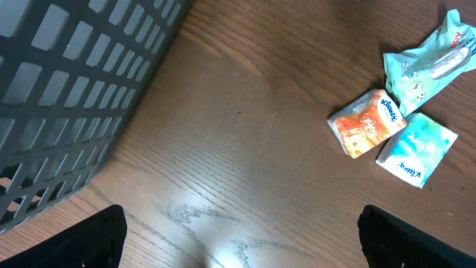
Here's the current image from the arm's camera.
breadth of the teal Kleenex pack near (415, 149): 2.2 inches
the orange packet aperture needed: 2.9 inches
